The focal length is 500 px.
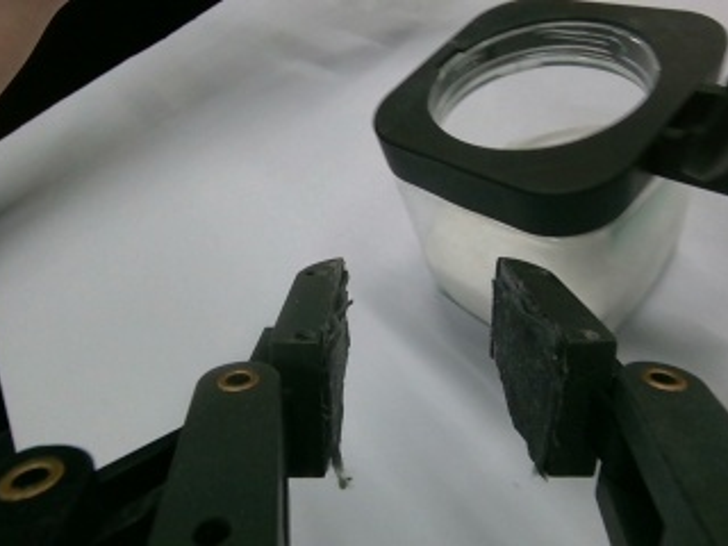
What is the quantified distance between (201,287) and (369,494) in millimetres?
134

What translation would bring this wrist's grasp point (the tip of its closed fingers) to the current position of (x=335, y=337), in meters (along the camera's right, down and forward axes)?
(-0.017, 0.004, -0.030)

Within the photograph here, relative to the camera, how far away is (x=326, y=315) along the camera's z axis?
8.1 cm

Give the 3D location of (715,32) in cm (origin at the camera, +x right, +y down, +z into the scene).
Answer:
(8.5, -5.8, 11.6)

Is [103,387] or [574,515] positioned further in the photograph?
[103,387]

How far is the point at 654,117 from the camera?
0.106 meters

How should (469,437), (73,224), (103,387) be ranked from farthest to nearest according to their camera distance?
(73,224), (103,387), (469,437)

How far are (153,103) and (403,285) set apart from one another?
0.297m

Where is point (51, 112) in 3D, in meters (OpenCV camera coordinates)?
(-0.281, -0.144, 0.452)

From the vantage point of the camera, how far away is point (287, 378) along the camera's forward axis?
75 mm

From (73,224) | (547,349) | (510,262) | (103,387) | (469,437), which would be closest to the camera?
(547,349)

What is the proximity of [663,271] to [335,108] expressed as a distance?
0.684 feet

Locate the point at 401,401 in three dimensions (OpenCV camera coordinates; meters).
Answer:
(0.013, 0.045, 0.174)

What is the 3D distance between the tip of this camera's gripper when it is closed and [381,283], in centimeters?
9.7

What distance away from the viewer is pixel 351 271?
0.219 meters

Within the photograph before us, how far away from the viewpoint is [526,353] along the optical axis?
0.273 feet

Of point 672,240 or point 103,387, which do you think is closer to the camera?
point 672,240

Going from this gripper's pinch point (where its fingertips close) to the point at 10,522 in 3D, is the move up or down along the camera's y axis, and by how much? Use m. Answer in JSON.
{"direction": "down", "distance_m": 0.019}

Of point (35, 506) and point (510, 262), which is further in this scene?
point (510, 262)

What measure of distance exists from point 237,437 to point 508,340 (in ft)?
0.176

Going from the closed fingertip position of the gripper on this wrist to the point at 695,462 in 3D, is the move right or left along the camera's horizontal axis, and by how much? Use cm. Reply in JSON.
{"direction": "right", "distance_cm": 2.4}

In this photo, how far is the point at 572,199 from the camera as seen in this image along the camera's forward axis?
4.01 inches

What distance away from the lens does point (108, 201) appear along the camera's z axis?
0.324m

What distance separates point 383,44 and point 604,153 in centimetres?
26.7

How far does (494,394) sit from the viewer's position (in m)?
0.164

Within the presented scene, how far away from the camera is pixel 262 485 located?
0.176ft
